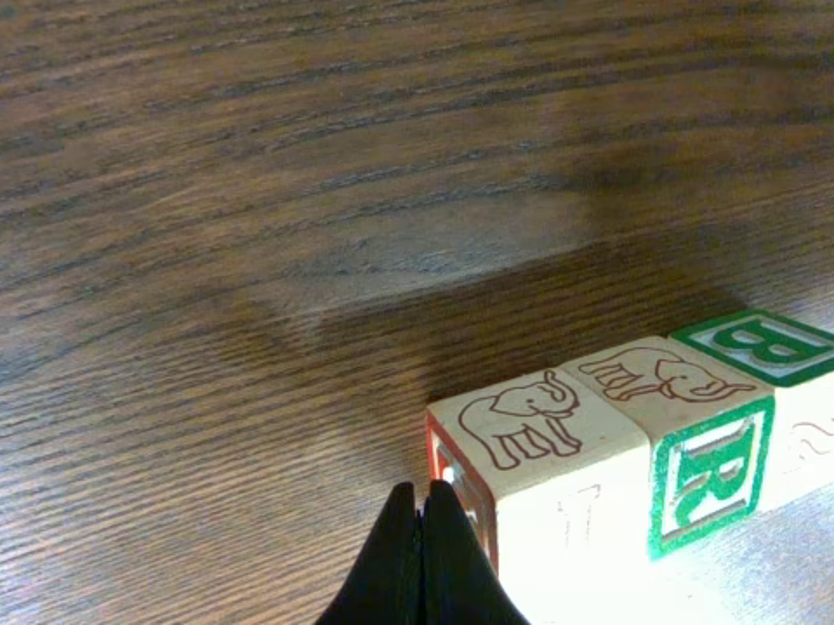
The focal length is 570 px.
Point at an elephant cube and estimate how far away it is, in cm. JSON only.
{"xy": [697, 407], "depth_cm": 10.4}
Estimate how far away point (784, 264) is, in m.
0.140
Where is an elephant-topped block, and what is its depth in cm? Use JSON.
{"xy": [539, 453], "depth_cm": 9.5}
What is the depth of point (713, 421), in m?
0.101
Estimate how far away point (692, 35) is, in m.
0.109
